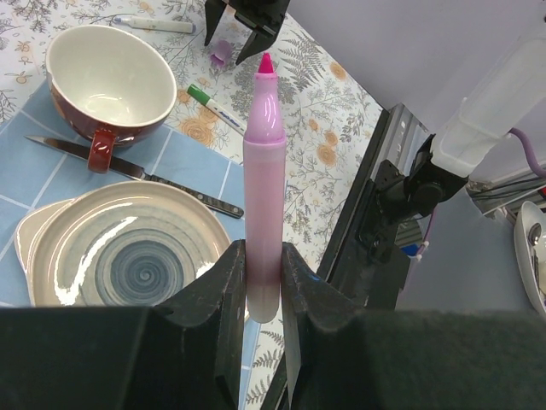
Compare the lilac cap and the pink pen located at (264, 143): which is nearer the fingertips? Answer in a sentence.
Relative to the fingertips, the closer of the lilac cap and the pink pen located at (264, 143) is the pink pen.

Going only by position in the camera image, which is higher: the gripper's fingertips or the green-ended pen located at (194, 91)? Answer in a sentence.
The green-ended pen located at (194, 91) is higher in the camera image.

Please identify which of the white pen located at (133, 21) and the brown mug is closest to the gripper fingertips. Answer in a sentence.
Considering the white pen located at (133, 21) and the brown mug, the one nearest the gripper tips turns out to be the brown mug.

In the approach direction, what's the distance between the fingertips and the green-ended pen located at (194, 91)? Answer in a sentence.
Looking down the gripper's axis, the fingertips are behind the green-ended pen located at (194, 91) by 315 mm.

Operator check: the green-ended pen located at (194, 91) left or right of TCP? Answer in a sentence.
In the photo, the green-ended pen located at (194, 91) is found to the left of the gripper.

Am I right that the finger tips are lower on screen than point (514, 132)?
Yes.

